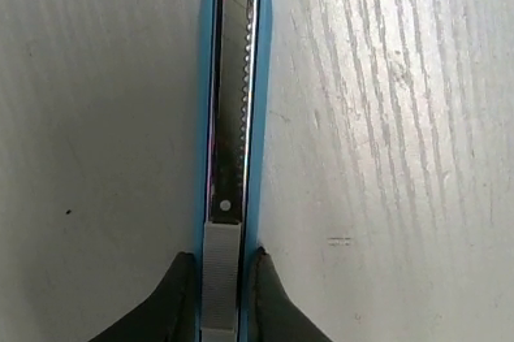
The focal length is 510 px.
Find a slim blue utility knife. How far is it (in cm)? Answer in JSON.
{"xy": [236, 20], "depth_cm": 12.6}
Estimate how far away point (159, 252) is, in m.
0.148
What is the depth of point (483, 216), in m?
0.143
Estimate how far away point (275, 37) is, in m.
0.129
